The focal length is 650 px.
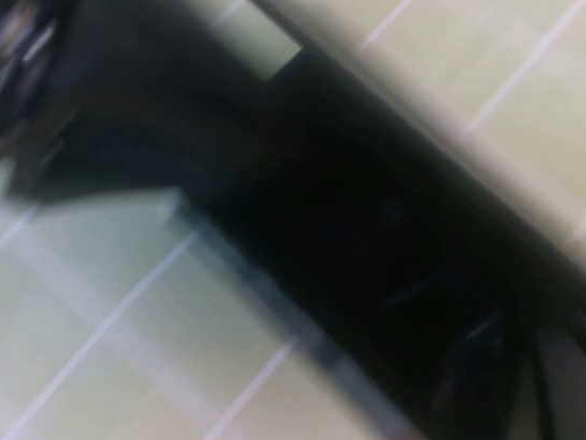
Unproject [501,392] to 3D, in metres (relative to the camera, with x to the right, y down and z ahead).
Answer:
(0.058, 0.048, 0.179)

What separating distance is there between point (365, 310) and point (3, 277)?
0.120 meters

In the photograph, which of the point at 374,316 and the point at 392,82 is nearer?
the point at 374,316

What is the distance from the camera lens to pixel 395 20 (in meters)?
0.233

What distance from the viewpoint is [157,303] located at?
20.9 centimetres

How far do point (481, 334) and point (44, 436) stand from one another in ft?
0.439

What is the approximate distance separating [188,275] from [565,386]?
0.467 feet

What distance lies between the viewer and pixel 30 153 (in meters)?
0.128

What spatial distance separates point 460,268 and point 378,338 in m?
0.032

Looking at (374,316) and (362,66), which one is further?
(362,66)

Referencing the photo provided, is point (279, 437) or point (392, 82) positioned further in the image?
point (392, 82)

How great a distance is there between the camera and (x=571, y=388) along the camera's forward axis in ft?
0.283

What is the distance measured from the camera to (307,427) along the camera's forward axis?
0.629 feet

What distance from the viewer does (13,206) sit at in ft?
0.737

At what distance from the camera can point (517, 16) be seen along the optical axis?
8.98 inches

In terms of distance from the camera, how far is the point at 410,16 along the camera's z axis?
233 mm

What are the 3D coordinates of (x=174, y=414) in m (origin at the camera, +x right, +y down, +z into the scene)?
(-0.036, 0.059, 0.196)

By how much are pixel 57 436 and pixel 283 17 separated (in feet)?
0.526

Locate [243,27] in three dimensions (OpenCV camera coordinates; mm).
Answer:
(-18, -70, 240)

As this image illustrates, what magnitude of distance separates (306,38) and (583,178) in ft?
0.345

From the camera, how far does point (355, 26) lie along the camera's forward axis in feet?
0.768
